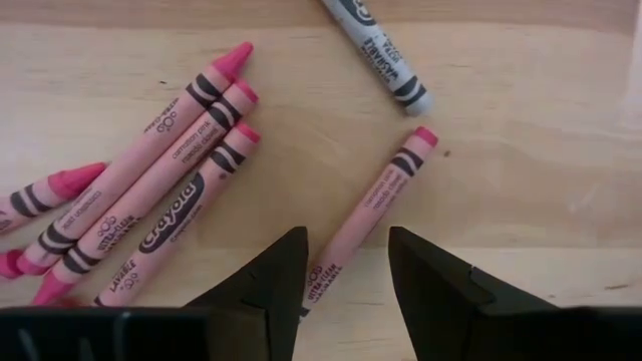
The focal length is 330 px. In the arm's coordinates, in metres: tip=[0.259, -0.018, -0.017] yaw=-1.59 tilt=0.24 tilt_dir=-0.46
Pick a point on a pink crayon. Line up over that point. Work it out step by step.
Pink crayon: pixel (204, 90)
Where the gripper would land: (349, 237)
Offset right in the image ≈ -0.044 m
Offset up in the image ≈ 0.046 m
Image right, in the arm's axes = (cos(yaw), sin(yaw)) = (cos(-1.59), sin(-1.59)) = (-0.019, -1.000)
Image up, in the arm's axes = (-sin(yaw), cos(yaw)) = (1.000, -0.019)
Move = offset right × image right + offset up × image up = -0.044 × (-0.019, -1.000) + 0.046 × (1.000, -0.019) = (0.047, 0.043) m
Goal = tip + move = (0.259, -0.018) + (0.047, 0.043) = (0.306, 0.025) m
Distance to move = √(0.047² + 0.043²) = 0.064 m
Lined up before the move (within 0.02 m)? 0.064 ≥ 0.02, so no
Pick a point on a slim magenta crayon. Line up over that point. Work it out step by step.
Slim magenta crayon: pixel (206, 131)
Where the gripper would land: (349, 237)
Offset right in the image ≈ -0.043 m
Offset up in the image ≈ 0.035 m
Image right, in the arm's axes = (cos(yaw), sin(yaw)) = (cos(-1.59), sin(-1.59)) = (-0.019, -1.000)
Image up, in the arm's axes = (-sin(yaw), cos(yaw)) = (1.000, -0.019)
Move = offset right × image right + offset up × image up = -0.043 × (-0.019, -1.000) + 0.035 × (1.000, -0.019) = (0.036, 0.042) m
Goal = tip + move = (0.259, -0.018) + (0.036, 0.042) = (0.295, 0.024) m
Distance to move = √(0.036² + 0.042²) = 0.055 m
Lined up before the move (within 0.02 m)? 0.055 ≥ 0.02, so no
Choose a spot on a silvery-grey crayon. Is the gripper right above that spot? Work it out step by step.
Silvery-grey crayon: pixel (375, 45)
Where the gripper would land: (349, 237)
Offset right in the image ≈ 0.006 m
Offset up in the image ≈ 0.061 m
Image right, in the arm's axes = (cos(yaw), sin(yaw)) = (cos(-1.59), sin(-1.59)) = (-0.019, -1.000)
Image up, in the arm's axes = (-sin(yaw), cos(yaw)) = (1.000, -0.019)
Move = offset right × image right + offset up × image up = 0.006 × (-0.019, -1.000) + 0.061 × (1.000, -0.019) = (0.061, -0.007) m
Goal = tip + move = (0.259, -0.018) + (0.061, -0.007) = (0.320, -0.025) m
Distance to move = √(0.061² + (-0.007)²) = 0.061 m
Lined up (within 0.02 m)? 0.061 ≥ 0.02, so no
